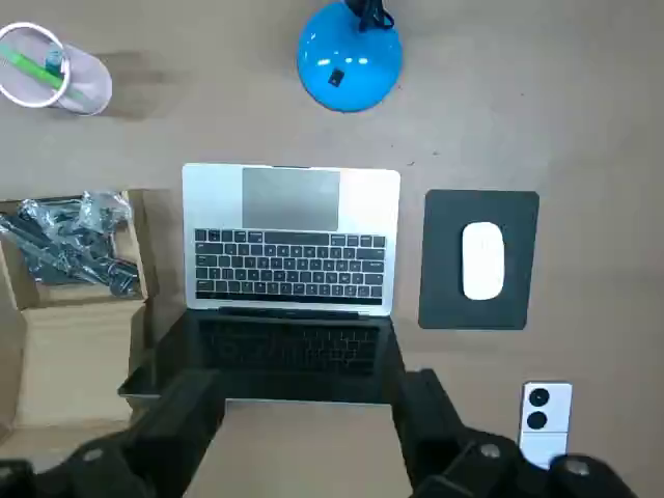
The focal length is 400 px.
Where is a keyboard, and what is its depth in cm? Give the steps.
Position in the image: (301, 267)
Opposite edges: (196, 263), (384, 270)
Span in the image = sqrt((384 - 196)^2 + (270 - 263)^2) = 188 px
True span ≈ 27.3 cm
Depth = focal length * true span / span in the image = 400 * 27.3 / 188 = 58.1 cm
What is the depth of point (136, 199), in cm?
55.3
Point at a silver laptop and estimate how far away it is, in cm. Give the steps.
Position in the image: (280, 238)
Opposite edges: (183, 235), (396, 243)
Span in the image = sqrt((396 - 183)^2 + (243 - 235)^2) = 213 px
True span ≈ 30.5 cm
Depth = focal length * true span / span in the image = 400 * 30.5 / 213 = 57.3 cm
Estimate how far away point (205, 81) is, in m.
0.543
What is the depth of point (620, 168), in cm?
56.0
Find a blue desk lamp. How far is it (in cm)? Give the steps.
Position in the image: (349, 49)
Opposite edges: (297, 56), (402, 56)
Span in the image = 402 - 297 = 105 px
True span ≈ 13.8 cm
Depth = focal length * true span / span in the image = 400 * 13.8 / 105 = 52.6 cm
